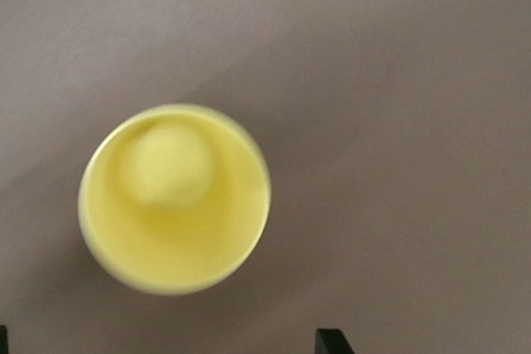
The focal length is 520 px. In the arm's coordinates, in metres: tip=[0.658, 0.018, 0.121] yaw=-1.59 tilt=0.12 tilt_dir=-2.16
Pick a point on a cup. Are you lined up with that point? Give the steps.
Cup: pixel (173, 199)
Spot straight below the gripper: (156, 228)
Offset right in the image ≈ 0.011 m
Offset up in the image ≈ 0.009 m
Image right, in the arm's axes = (cos(yaw), sin(yaw)) = (cos(-1.59), sin(-1.59)) = (-0.019, -1.000)
Image up, in the arm's axes = (-sin(yaw), cos(yaw)) = (1.000, -0.019)
Move = offset right × image right + offset up × image up = 0.011 × (-0.019, -1.000) + 0.009 × (1.000, -0.019) = (0.009, -0.011) m
New position = tip + move = (0.658, 0.018) + (0.009, -0.011) = (0.667, 0.007) m
Distance to move = √(0.009² + (-0.011)²) = 0.014 m
Lined up (within 0.02 m)? 0.014 < 0.02, so yes
